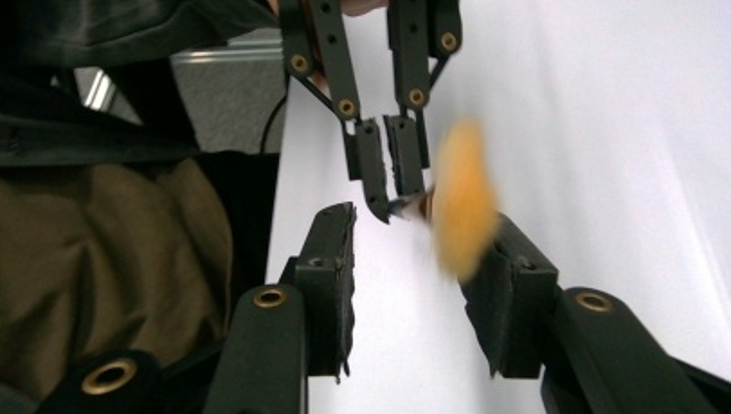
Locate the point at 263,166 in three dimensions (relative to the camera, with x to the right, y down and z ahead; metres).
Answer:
(-0.105, -0.042, 0.406)

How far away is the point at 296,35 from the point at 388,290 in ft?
0.54

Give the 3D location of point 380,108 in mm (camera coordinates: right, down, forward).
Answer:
(12, -77, 306)

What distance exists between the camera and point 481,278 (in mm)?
85

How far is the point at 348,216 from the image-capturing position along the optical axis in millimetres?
95

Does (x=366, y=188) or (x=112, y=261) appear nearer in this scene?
(x=366, y=188)

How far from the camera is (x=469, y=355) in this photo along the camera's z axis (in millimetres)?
228

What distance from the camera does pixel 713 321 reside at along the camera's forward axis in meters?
0.22

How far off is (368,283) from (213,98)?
3.420 feet

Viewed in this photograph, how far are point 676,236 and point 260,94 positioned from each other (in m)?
1.05

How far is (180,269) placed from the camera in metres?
0.33

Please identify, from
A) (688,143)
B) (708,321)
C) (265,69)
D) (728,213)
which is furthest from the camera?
(265,69)

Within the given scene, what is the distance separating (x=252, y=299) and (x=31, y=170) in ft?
1.16

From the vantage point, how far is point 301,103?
319 millimetres

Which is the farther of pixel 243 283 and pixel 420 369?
pixel 243 283

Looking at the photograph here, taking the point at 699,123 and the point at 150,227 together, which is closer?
the point at 699,123

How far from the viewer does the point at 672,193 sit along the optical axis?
0.26m

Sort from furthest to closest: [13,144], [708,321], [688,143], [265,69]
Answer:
[265,69]
[13,144]
[688,143]
[708,321]

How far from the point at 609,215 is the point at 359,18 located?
0.848ft

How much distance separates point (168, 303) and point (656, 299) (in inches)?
13.60

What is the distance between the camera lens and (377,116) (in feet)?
1.00

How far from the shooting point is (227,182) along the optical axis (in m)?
0.39

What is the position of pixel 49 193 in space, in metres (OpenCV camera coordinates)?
(-0.252, -0.011, 0.312)
